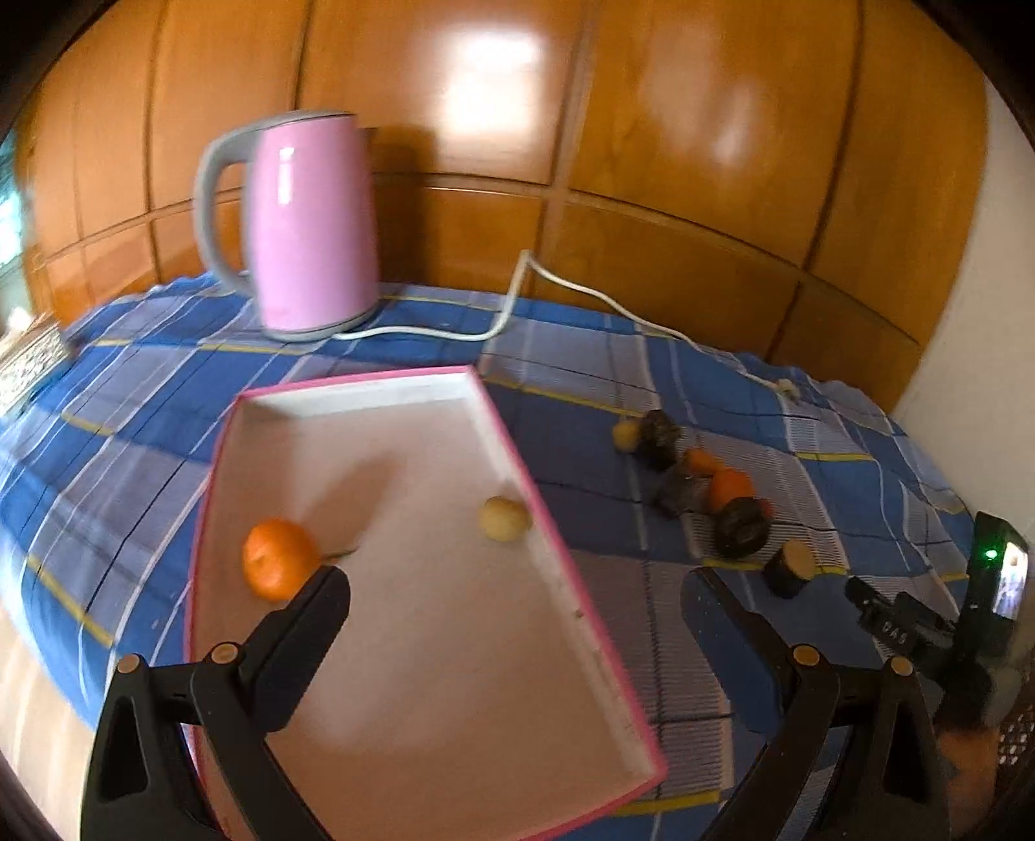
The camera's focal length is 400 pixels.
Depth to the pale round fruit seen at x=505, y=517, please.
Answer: Roughly 21.3 cm from the viewpoint.
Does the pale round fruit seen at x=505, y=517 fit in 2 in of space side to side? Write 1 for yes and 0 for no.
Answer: 1
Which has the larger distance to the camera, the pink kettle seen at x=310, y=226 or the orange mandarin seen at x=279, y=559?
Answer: That would be the pink kettle.
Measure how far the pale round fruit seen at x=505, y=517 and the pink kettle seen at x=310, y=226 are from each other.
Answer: Straight line: 32.4 cm.
